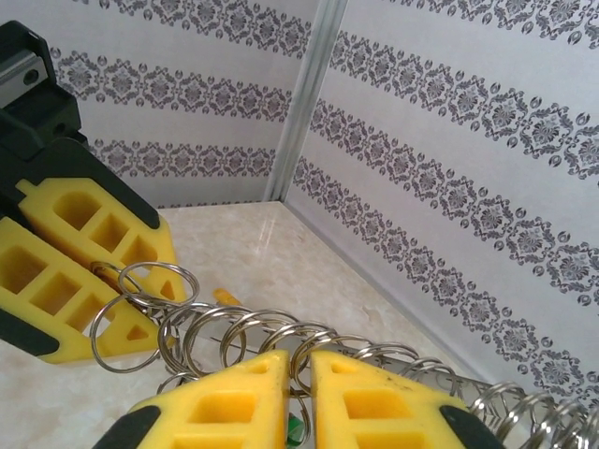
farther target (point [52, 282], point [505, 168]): Point [505, 168].
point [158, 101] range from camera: 63.5cm.
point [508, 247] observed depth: 52.6cm.
